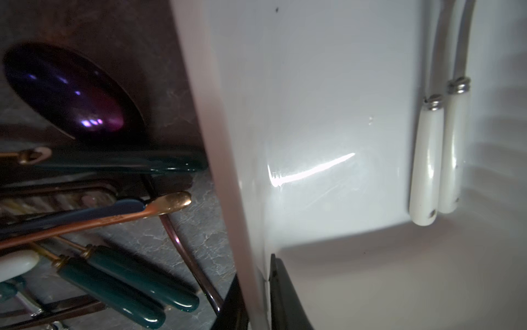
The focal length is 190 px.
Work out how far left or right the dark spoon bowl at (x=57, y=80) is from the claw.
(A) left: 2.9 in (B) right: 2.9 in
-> (A) left: 2.9 in
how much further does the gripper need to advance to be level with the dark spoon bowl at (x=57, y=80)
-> 0.4 in.
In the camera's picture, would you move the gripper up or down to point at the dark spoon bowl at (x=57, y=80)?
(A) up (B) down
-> (A) up
